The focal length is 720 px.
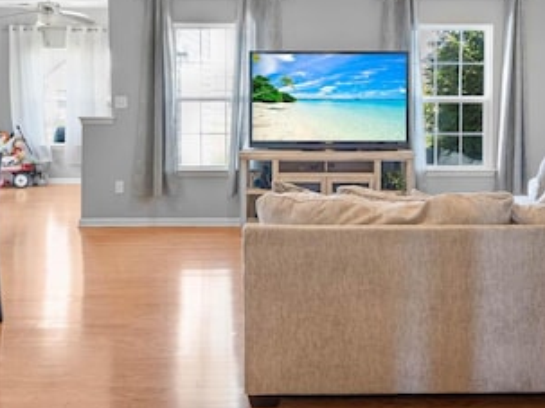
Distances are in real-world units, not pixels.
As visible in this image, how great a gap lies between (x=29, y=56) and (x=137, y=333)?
749 cm

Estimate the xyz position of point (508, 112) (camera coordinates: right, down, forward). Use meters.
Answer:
(2.17, -0.84, 6.52)

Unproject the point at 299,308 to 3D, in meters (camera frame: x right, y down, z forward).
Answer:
(0.10, 0.38, 2.71)

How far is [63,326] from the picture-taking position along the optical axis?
3.84m

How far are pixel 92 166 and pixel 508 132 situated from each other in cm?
387

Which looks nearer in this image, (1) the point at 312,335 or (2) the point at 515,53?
(1) the point at 312,335

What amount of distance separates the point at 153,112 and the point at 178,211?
951mm

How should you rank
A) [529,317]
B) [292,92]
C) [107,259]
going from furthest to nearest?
[292,92], [107,259], [529,317]

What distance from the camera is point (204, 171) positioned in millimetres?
6785

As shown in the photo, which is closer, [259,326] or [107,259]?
[259,326]

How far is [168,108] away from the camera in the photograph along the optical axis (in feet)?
21.8

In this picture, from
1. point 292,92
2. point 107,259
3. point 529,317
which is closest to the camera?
point 529,317

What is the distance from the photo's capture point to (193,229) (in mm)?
6643

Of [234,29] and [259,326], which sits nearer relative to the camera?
[259,326]

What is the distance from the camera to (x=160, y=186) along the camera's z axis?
674 cm

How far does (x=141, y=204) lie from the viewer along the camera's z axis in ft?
22.5

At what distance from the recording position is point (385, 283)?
269cm

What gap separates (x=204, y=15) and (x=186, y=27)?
0.73 feet

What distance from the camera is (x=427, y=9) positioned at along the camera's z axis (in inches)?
257

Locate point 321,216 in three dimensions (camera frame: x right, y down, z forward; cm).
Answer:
(19, 5, 275)

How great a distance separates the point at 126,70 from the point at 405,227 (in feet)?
15.0

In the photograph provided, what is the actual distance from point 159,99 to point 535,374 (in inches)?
184

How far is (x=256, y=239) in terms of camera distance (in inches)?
105
